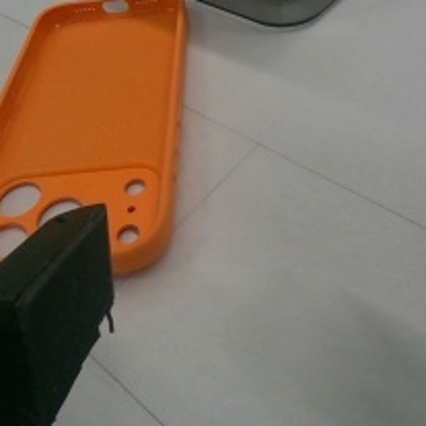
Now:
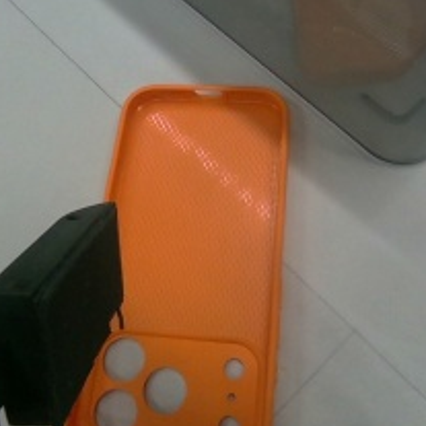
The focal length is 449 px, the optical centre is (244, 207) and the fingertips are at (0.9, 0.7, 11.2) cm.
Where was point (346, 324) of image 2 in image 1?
[249, 140]
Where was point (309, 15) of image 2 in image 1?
out of view
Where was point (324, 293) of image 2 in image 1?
[226, 122]
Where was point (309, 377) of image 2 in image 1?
[216, 185]
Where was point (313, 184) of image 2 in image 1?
[211, 52]
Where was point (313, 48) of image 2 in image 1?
out of view
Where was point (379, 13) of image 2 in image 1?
out of view
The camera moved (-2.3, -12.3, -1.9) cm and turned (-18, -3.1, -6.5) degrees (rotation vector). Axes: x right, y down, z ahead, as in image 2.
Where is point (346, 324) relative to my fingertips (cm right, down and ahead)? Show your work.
Match in image 1: (249, 140)
Lens distortion: small
Without the rotation = (249, 140) rotated by (18, 3.1, 6.5) degrees = (292, -14)
Parallax in y = -14 - 324 = -338 px
Pixels from centre = -14 - 207 = -221 px
Depth = (focal length * move down - pixels from centre * move ahead) / parallax = (449 * (-12.3) - (-221) * (-1.9)) / (-338) = (-5522.7 - 419.9) / (-338) = -5942.6 / (-338) = 17.6 cm
Right of the camera = (x - centre x) * depth / focal length = (346 - 244) * 17.6 / 449 = 4.0 cm
Down from the camera = (y - centre y) * depth / focal length = (324 - 207) * 17.6 / 449 = 4.6 cm
Offset = (right, down, depth) - fingertips = (4.0, 4.6, 17.6) - (0.9, 0.7, 11.2) = (3.1, 3.9, 6.4) cm
Between the fingers? no
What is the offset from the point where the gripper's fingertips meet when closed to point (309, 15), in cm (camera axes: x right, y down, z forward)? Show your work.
Match in image 1: out of view, so can't triangulate
Depth by eye: about 15.2 cm
Right of the camera = (x - centre x) * depth / focal length = (309 - 244) * 15.2 / 449 = 2.2 cm
Down from the camera = (y - centre y) * depth / focal length = (15 - 207) * 15.2 / 449 = -6.5 cm
Offset = (right, down, depth) - fingertips = (2.2, -6.5, 15.2) - (0.9, 0.7, 11.2) = (1.3, -7.2, 4.0) cm
Between the fingers? no
